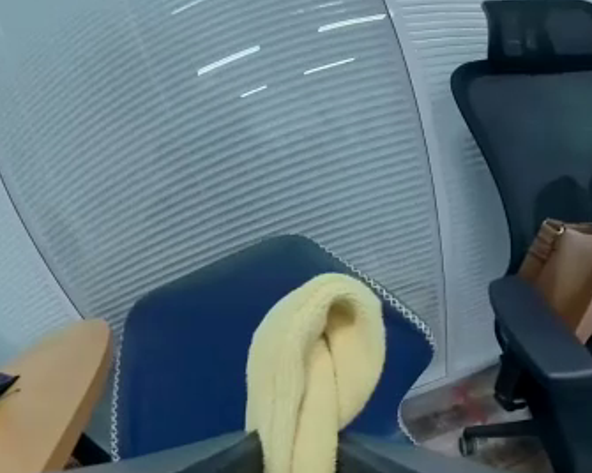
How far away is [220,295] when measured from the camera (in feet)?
1.02

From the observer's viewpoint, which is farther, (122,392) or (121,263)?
(121,263)

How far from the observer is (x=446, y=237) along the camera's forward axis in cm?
65.2

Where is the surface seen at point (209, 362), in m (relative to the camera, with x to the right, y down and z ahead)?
(-0.108, 0.151, 0.293)

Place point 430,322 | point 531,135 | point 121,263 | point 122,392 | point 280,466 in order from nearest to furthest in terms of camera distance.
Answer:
1. point 280,466
2. point 122,392
3. point 531,135
4. point 121,263
5. point 430,322

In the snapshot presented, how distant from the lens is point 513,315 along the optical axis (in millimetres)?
296

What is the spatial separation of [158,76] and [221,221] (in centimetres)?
35.6

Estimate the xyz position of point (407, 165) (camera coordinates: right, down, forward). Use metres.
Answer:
(0.255, -0.173, 0.602)

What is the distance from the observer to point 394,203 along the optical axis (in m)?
0.63

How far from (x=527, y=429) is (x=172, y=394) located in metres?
0.87

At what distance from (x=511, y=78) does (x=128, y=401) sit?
2.890 feet

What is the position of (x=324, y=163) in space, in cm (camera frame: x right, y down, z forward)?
(6.2, -16.4, 59.8)

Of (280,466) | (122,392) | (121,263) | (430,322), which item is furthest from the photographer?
(430,322)

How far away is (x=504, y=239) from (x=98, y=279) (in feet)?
3.77

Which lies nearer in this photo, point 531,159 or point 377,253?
point 531,159

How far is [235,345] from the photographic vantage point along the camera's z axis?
300 mm

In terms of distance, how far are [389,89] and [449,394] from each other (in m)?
0.97

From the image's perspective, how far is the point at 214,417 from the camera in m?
0.29

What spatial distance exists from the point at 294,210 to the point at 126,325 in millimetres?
427

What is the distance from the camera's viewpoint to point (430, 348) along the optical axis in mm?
290

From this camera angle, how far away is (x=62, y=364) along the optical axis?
0.39 meters

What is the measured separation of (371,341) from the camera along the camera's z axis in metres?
0.09

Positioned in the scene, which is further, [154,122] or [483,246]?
[483,246]
